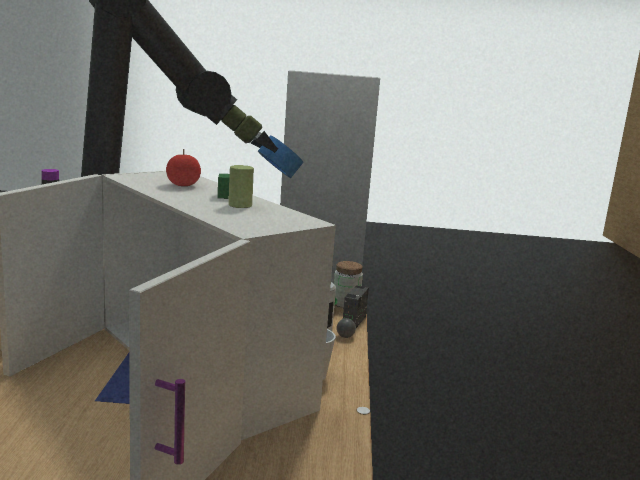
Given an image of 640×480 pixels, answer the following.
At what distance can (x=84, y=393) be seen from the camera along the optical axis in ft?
3.447

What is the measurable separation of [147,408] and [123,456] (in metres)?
0.243

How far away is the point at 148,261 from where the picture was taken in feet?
4.281

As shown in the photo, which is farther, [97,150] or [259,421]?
[97,150]

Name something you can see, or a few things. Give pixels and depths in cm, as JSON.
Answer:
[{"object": "cylinder", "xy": [241, 186], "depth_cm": 102.1}, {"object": "box", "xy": [356, 304], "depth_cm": 135.9}]

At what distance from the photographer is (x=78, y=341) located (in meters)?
1.219

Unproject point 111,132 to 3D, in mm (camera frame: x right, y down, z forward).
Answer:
(-429, -221, 1334)

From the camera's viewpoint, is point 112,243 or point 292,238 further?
point 112,243

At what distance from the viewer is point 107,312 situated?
1.275 m

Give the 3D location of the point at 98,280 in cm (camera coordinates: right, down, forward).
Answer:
(-42.4, 7.7, 124.2)

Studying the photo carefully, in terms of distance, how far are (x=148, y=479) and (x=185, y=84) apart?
0.939 meters

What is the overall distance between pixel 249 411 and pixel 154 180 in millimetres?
475

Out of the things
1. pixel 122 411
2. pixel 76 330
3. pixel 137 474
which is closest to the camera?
pixel 137 474

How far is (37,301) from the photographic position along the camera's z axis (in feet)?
3.629

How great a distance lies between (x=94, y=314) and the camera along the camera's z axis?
124.8cm

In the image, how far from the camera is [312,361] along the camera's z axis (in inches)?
39.86

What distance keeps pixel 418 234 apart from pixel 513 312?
1708 millimetres

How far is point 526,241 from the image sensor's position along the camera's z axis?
5559 mm
